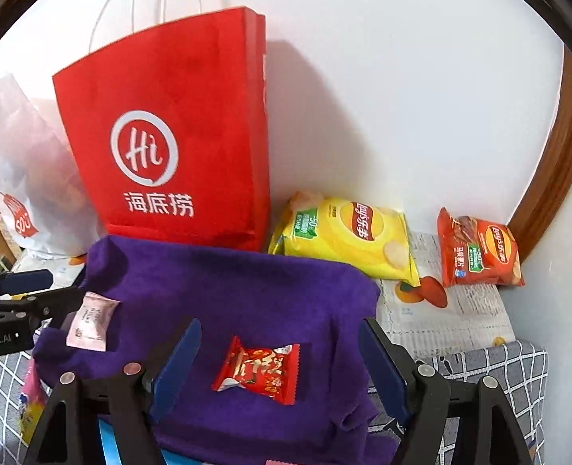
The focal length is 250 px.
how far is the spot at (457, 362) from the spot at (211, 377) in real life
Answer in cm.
~25.8 cm
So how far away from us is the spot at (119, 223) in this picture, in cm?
~27.1 cm
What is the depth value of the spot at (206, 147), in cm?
~19.4 cm
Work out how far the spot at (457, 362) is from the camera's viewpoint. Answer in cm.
~19.1 cm
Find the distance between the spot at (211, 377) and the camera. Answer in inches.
~7.3 in
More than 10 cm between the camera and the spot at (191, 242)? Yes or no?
Yes
